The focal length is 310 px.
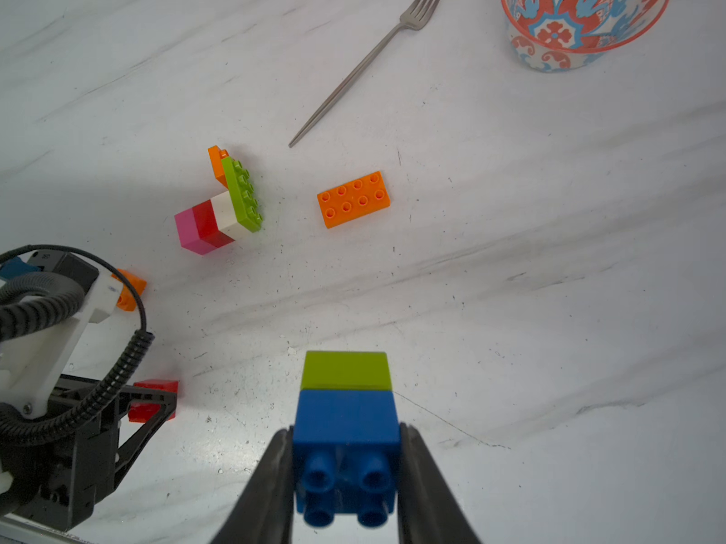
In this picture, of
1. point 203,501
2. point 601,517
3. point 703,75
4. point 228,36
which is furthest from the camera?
point 228,36

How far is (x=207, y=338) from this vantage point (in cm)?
28.7

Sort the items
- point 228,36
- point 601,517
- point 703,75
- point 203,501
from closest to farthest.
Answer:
point 601,517
point 203,501
point 703,75
point 228,36

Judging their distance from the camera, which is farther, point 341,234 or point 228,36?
point 228,36

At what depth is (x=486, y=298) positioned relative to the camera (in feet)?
0.886

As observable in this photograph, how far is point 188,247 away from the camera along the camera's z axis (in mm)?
281

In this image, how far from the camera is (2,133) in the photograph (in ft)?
1.181

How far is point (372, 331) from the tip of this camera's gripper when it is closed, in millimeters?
179

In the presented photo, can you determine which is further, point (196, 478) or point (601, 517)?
point (196, 478)

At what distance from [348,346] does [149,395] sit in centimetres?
16.2

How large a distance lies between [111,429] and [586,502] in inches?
13.26

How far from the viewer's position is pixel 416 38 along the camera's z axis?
32.6 centimetres

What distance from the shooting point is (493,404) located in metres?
0.254

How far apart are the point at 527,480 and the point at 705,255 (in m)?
0.222

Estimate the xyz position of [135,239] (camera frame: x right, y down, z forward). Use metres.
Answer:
(-0.244, -0.032, 0.315)

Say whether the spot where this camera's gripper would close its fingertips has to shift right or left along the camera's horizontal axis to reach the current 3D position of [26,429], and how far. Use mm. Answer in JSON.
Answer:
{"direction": "left", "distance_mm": 170}

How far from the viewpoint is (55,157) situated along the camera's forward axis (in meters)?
0.345

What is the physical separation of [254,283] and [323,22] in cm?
28.5

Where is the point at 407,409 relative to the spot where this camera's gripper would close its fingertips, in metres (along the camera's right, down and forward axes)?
(0.041, 0.057, 0.164)

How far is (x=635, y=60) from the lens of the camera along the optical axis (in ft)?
0.975

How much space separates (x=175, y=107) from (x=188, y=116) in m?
0.023

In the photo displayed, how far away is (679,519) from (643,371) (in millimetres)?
95

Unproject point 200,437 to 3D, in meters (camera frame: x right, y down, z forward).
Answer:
(-0.148, 0.140, 0.270)

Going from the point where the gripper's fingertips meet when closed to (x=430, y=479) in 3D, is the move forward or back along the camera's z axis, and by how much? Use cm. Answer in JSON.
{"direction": "back", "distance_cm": 2.2}

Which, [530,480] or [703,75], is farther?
[703,75]

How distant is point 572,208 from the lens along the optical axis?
10.94 inches

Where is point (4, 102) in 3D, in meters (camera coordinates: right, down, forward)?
(-0.464, -0.205, 0.370)
